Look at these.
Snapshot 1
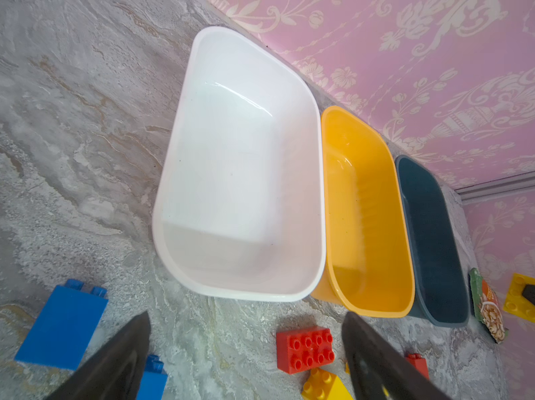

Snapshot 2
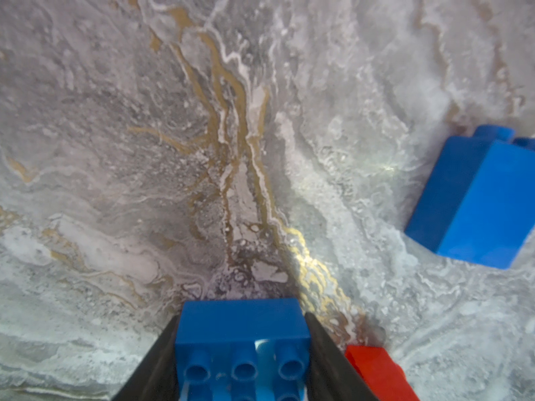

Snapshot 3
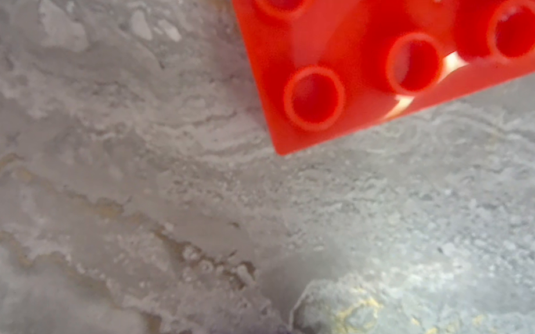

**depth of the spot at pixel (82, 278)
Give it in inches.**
The spot at pixel (82, 278) lies at roughly 3.5 inches from the camera.

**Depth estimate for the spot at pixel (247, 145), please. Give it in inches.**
The estimated depth of the spot at pixel (247, 145) from the camera is 3.3 inches.

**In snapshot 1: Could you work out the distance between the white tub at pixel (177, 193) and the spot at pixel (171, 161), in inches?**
From the white tub at pixel (177, 193) to the spot at pixel (171, 161) it is 2.7 inches.

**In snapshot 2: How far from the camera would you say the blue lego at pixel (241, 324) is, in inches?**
The blue lego at pixel (241, 324) is at a depth of 3.3 inches.

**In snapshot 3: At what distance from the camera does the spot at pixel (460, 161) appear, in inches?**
The spot at pixel (460, 161) is at a depth of 3.5 inches.

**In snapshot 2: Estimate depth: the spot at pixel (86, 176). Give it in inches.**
Measured from the camera, the spot at pixel (86, 176) is 2.8 inches away.

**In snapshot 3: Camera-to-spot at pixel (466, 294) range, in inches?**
The distance between the lens and the spot at pixel (466, 294) is 3.8 inches.

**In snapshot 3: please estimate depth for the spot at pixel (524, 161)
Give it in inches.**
The distance between the camera and the spot at pixel (524, 161) comes out to 3.5 inches.

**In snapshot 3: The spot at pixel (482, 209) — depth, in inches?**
Looking through the camera, the spot at pixel (482, 209) is about 3.6 inches away.

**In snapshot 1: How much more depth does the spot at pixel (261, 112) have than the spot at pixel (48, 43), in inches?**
The spot at pixel (261, 112) sits deeper in the scene than the spot at pixel (48, 43), by 5.1 inches.

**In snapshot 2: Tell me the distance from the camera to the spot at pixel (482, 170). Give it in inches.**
In camera coordinates, the spot at pixel (482, 170) has a depth of 3.1 inches.

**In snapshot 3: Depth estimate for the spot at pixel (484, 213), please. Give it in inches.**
The estimated depth of the spot at pixel (484, 213) from the camera is 3.6 inches.

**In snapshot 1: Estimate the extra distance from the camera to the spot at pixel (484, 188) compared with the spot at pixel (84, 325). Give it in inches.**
The difference in camera distance, the spot at pixel (484, 188) minus the spot at pixel (84, 325), is 23.3 inches.

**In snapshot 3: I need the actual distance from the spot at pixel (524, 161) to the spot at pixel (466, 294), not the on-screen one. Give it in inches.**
Between the spot at pixel (524, 161) and the spot at pixel (466, 294), the distance is 1.3 inches.

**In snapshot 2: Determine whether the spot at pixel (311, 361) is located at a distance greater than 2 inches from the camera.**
Yep.

